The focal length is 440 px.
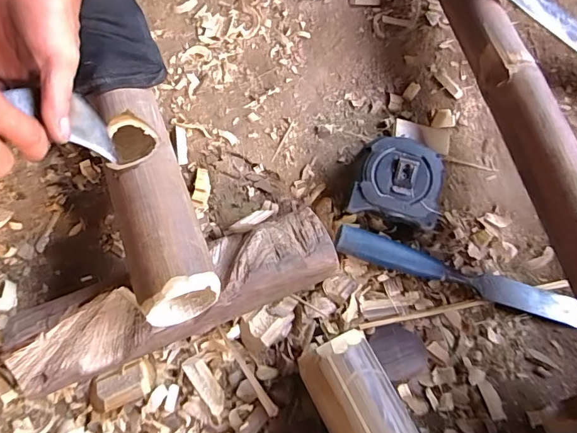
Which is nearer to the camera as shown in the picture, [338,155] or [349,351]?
[349,351]

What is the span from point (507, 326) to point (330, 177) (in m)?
0.212

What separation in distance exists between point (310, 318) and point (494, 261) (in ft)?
0.606

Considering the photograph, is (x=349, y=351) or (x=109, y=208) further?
(x=109, y=208)

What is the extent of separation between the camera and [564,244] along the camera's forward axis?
14.09 inches

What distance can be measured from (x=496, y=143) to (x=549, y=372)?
0.218 m

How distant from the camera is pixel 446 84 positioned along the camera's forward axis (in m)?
0.477

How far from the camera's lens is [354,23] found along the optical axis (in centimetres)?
50.0

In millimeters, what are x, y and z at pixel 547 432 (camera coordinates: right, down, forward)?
(208, 172, 382)

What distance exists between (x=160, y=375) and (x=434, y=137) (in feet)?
1.138

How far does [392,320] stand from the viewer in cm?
41.1

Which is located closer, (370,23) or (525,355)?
(525,355)

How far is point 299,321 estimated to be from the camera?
404 mm

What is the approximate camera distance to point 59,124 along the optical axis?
314 millimetres

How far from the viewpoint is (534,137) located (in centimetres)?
36.8

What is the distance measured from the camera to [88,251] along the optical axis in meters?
0.416

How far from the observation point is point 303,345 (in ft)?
1.309

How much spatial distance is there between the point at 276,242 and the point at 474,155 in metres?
0.231

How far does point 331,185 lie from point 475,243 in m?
0.148

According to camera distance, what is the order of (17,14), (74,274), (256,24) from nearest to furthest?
(17,14), (74,274), (256,24)

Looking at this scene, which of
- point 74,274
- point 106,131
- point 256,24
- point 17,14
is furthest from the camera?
point 256,24

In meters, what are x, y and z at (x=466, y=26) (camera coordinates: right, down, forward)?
(0.172, -0.185, 0.423)

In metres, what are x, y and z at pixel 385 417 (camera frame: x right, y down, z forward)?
(0.069, 0.144, 0.337)
